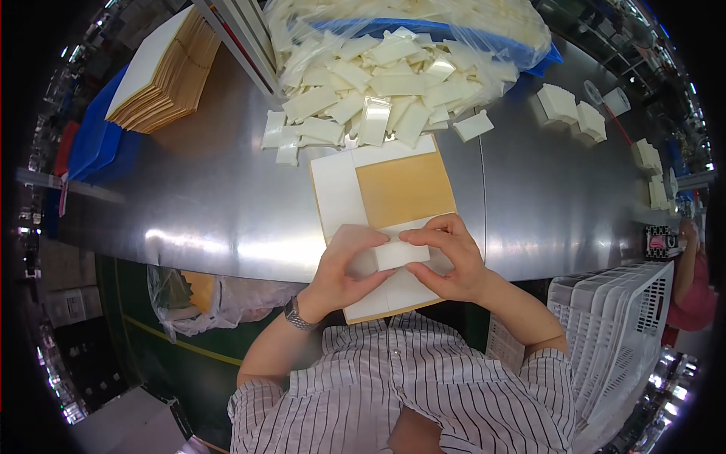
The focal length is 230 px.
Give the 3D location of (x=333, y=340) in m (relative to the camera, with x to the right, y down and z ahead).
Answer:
(-0.073, 0.227, 0.451)

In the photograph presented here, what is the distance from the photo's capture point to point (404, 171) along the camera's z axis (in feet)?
1.188

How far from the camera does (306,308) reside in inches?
12.45

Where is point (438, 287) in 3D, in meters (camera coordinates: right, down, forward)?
(0.089, 0.069, 0.281)

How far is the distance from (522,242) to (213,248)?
56.8 cm

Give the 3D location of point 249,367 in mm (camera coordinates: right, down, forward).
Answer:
(-203, 230, 311)

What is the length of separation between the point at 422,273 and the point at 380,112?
255mm

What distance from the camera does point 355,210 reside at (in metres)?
0.361

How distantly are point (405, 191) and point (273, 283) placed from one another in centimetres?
62.0

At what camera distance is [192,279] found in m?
0.864

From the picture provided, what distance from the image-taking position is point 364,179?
36.5cm

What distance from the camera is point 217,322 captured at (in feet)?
1.888

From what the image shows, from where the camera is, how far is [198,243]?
36.8 centimetres

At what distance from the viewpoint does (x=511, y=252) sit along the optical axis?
35.6 centimetres

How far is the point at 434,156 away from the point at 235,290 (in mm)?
650

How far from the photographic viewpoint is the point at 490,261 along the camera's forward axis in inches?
14.07
